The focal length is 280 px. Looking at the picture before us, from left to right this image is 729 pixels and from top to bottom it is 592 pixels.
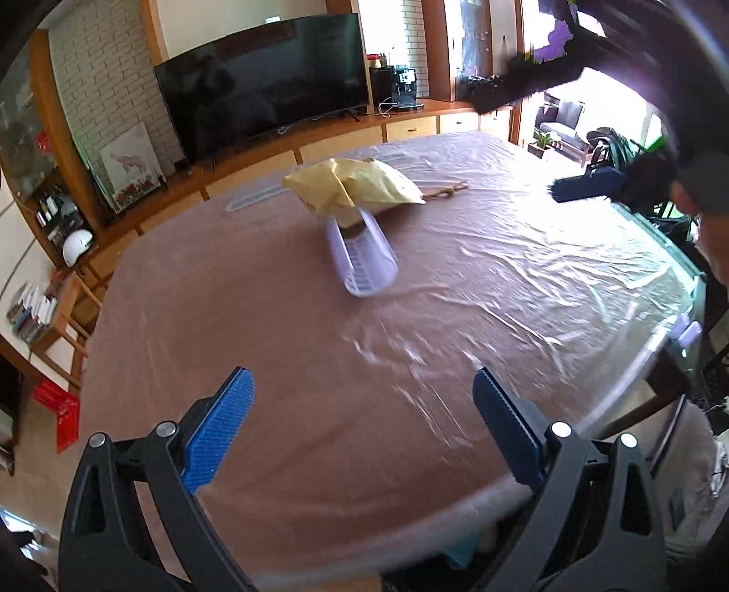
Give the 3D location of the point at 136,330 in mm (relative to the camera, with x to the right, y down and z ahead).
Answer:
(-228, 34, 214)

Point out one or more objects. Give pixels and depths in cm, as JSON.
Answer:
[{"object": "worktop", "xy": [255, 318], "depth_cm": 20.5}]

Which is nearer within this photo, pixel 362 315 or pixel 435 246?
pixel 362 315

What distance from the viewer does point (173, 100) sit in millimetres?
979

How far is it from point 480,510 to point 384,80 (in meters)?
2.115

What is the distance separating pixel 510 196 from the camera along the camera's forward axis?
10.85 inches

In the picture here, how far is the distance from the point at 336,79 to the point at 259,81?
48.7 cm

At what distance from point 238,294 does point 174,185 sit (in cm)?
170.8

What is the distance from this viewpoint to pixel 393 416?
0.147 m

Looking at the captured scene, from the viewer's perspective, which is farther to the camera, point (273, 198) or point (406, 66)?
point (406, 66)

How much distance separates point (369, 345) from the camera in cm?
17.9

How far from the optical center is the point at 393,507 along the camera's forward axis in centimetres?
11.3

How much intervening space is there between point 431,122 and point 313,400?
6.764 feet

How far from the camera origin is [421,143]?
399mm

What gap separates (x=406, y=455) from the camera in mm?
132

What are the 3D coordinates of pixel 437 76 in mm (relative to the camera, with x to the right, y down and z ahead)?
(647, -1885, 1768)

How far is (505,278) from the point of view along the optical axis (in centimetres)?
20.0
